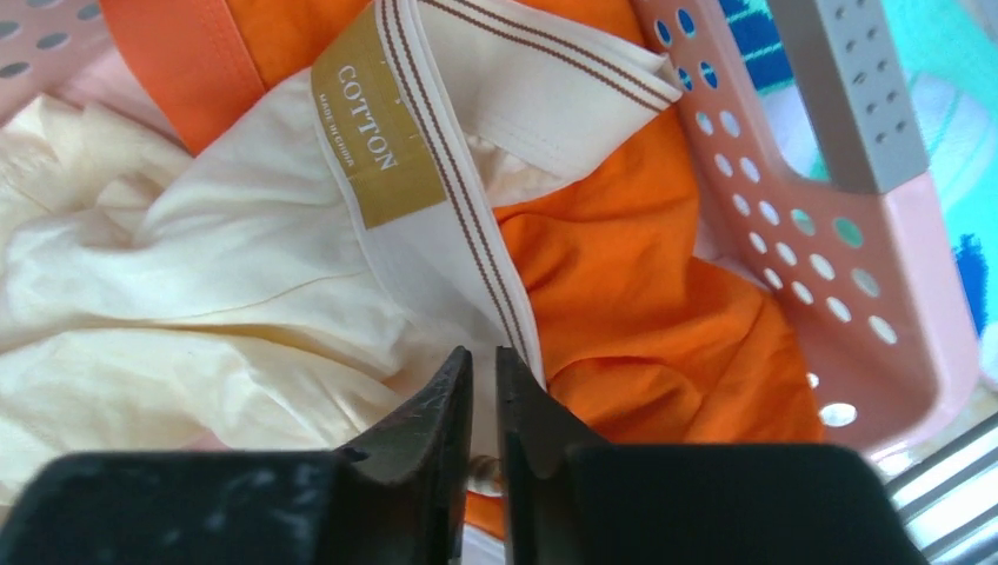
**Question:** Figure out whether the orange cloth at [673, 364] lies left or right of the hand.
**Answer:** Right, I think.

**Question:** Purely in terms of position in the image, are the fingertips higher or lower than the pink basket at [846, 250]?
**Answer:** In the image, the fingertips appear lower than the pink basket at [846, 250].

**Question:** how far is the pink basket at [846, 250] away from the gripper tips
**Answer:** About 3.8 in straight-line.

